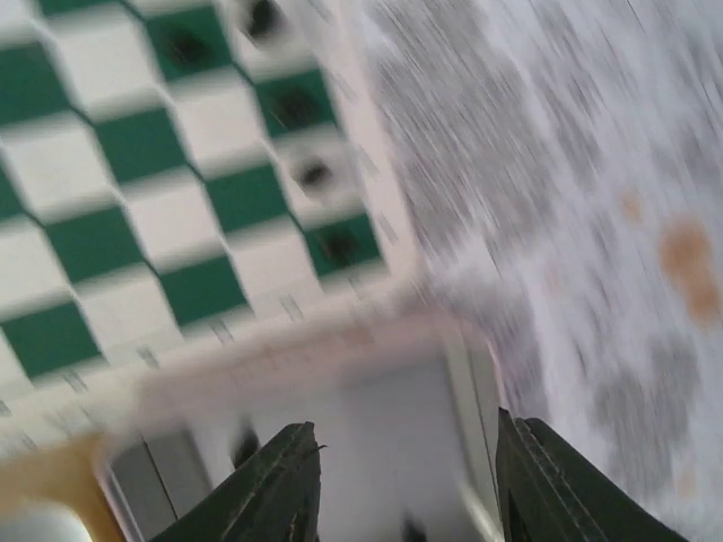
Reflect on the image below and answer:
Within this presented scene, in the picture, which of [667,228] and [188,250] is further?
[667,228]

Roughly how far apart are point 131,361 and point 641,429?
32.0cm

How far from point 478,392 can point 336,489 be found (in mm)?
102

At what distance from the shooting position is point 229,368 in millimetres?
262

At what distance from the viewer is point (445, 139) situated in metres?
0.255

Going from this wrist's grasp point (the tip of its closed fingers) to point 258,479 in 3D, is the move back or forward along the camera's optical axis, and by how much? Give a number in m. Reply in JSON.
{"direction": "back", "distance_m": 0.024}

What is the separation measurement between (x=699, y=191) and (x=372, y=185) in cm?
20.9

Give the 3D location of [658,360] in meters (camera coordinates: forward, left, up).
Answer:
(0.305, -0.199, -0.060)

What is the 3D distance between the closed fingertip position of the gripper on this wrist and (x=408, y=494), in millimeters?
225

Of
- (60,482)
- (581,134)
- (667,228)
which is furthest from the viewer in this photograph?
(667,228)

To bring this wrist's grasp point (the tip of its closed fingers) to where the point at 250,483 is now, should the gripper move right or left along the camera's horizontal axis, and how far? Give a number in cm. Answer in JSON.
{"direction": "left", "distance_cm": 2.7}

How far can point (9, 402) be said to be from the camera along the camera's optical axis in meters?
0.251

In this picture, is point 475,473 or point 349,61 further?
point 475,473

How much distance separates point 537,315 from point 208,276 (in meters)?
0.187

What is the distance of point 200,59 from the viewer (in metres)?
0.230

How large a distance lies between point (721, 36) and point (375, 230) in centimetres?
23.5

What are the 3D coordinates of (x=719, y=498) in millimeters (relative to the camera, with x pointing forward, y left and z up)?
(341, -274, -175)

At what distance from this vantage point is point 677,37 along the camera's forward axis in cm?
26.1

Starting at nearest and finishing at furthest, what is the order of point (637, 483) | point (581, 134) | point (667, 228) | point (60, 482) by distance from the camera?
point (60, 482)
point (581, 134)
point (667, 228)
point (637, 483)

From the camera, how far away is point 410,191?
25.8 cm

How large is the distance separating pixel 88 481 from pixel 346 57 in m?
0.230

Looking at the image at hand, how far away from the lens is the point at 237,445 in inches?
10.68

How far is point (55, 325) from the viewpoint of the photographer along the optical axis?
24.6 cm

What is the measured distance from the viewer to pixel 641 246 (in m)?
0.286

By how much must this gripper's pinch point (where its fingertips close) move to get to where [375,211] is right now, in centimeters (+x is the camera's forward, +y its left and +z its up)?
(16.3, 0.3, 6.6)

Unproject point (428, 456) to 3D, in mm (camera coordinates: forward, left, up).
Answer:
(291, -41, -113)

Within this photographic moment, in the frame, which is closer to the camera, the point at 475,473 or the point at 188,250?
the point at 188,250
